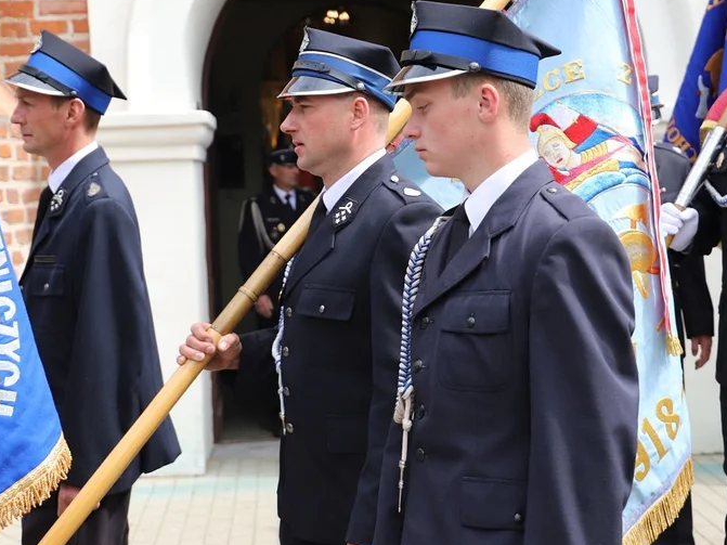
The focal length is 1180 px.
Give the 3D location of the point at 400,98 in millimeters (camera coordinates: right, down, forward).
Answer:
(111, -525, 3539)

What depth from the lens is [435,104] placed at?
2317 mm

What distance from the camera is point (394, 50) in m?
12.4

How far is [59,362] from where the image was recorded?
347cm

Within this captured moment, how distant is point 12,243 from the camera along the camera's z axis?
21.4ft

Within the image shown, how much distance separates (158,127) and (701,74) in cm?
303

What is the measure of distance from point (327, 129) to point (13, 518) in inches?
47.2

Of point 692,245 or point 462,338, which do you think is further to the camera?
point 692,245

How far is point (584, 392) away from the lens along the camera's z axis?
208 centimetres

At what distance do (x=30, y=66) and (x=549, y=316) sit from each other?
6.81 feet

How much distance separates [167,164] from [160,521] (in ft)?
6.36

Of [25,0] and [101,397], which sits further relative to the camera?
[25,0]

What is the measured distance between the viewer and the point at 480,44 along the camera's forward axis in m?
2.28

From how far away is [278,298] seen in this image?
10.4 ft

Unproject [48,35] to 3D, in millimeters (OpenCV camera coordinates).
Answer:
(-949, -715, 3576)

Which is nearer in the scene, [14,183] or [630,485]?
[630,485]

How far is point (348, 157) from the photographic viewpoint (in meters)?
3.06

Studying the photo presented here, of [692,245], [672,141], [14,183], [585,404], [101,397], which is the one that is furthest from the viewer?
[14,183]

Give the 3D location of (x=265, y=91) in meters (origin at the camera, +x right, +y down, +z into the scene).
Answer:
(-1.03, -1.92, 12.50)

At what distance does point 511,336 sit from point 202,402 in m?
4.74

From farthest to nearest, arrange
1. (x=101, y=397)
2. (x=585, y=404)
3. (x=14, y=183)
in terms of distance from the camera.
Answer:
(x=14, y=183) → (x=101, y=397) → (x=585, y=404)

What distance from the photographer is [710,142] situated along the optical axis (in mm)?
3949

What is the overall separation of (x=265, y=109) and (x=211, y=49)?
4.73 meters
